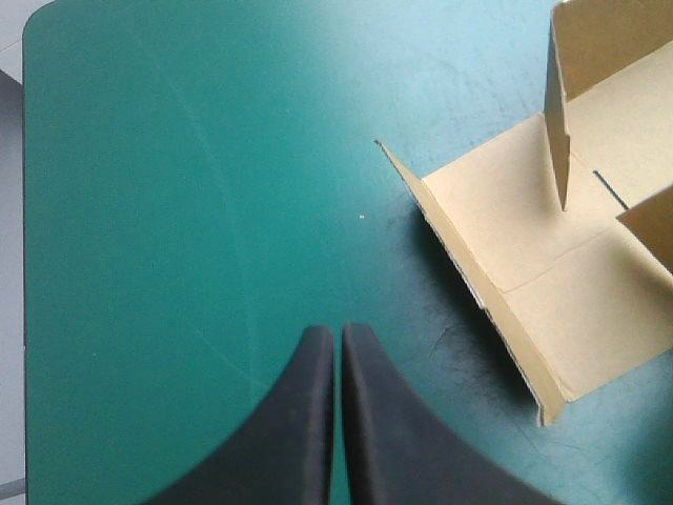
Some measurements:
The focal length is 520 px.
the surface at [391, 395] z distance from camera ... 3 inches
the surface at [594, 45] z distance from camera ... 13 inches
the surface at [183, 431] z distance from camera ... 15 inches
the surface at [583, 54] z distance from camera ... 13 inches
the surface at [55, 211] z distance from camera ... 18 inches
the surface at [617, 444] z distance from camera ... 12 inches
